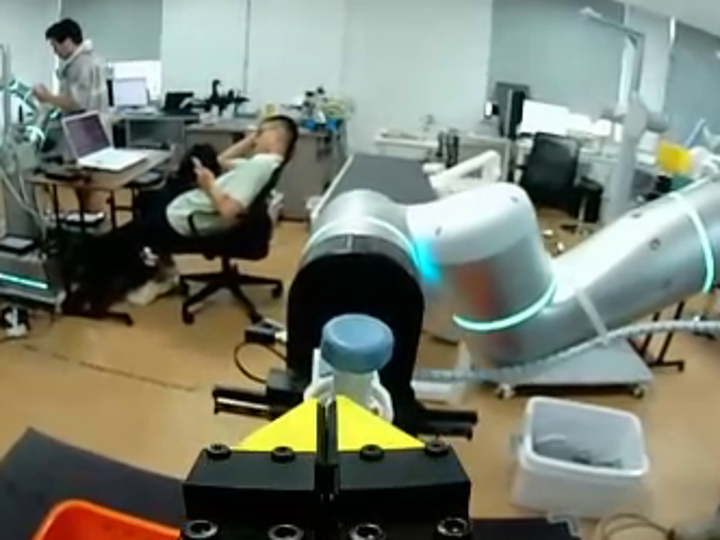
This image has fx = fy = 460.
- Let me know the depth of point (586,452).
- Its depth is about 1409 millimetres.
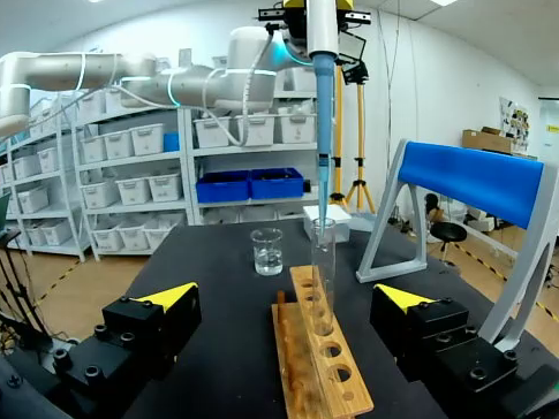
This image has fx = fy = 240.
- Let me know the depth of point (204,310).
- Its depth is about 382 millimetres.
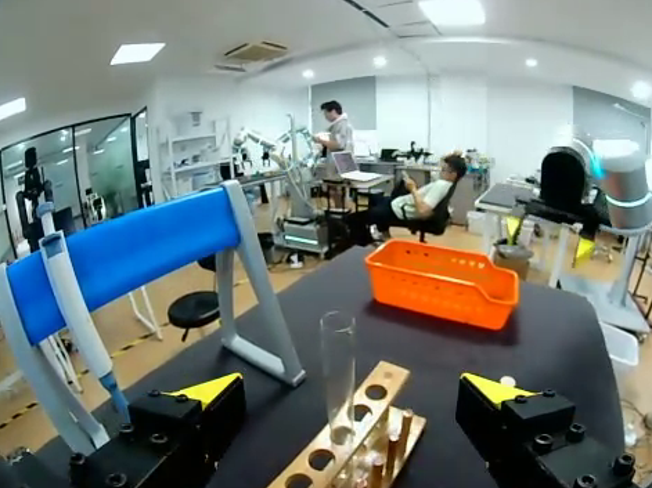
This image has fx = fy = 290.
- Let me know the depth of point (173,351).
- Its depth is about 1568 millimetres.
